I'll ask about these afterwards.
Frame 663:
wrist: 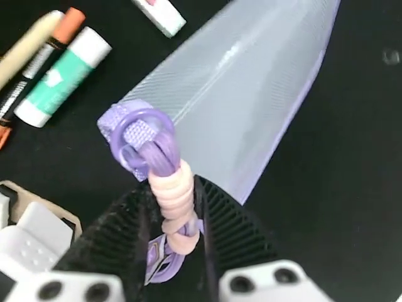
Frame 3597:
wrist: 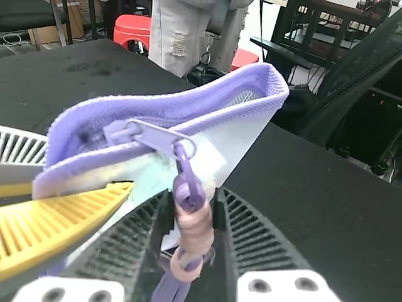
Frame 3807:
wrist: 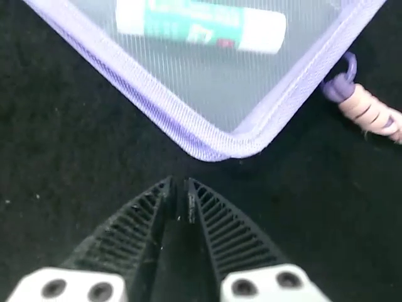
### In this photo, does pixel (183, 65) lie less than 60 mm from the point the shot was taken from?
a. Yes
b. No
b

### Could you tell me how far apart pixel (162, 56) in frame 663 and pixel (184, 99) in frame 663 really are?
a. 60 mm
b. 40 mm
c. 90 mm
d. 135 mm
b

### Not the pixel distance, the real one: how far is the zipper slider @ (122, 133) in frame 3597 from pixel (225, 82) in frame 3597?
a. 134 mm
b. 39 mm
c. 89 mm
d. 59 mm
d

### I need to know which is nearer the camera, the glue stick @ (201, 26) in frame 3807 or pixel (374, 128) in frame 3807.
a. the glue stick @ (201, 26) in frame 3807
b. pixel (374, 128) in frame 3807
a

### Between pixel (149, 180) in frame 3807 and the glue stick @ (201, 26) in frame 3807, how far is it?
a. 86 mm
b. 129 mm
a

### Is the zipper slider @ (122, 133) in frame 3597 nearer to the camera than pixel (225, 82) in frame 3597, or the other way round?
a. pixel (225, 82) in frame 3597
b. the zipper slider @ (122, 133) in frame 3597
b

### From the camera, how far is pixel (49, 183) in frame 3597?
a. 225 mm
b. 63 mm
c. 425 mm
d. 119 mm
d

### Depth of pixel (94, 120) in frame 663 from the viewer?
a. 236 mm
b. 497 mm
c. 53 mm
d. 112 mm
a

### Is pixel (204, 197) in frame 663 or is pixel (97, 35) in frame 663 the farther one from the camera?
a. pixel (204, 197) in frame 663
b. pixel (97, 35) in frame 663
b

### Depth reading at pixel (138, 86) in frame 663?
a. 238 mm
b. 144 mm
a

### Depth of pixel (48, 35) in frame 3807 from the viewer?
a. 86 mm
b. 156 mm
b

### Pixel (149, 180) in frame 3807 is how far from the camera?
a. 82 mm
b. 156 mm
b

